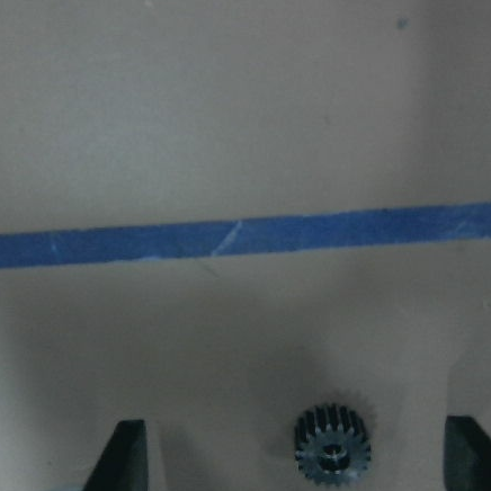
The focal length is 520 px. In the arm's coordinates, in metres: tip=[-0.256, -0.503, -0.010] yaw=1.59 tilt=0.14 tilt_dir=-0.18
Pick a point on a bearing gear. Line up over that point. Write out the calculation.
Bearing gear: at (332, 446)
Going straight down, the gripper lands at: (292, 432)
Offset right in the picture ≈ 0.011 m
Offset up in the picture ≈ 0.000 m
Picture right, in the arm's axes = (cos(yaw), sin(yaw)) = (cos(1.59), sin(1.59)) = (-0.019, 1.000)
Picture up, in the arm's axes = (-sin(yaw), cos(yaw)) = (-1.000, -0.019)
Move = offset right × picture right + offset up × picture up = 0.011 × (-0.019, 1.000) + 0.000 × (-1.000, -0.019) = (0.000, 0.011) m
New position = tip + move = (-0.256, -0.503) + (0.000, 0.011) = (-0.256, -0.492) m
Distance to move = √(0.000² + 0.011²) = 0.011 m
Lined up to begin with (within 0.02 m)? 0.011 < 0.02, so yes
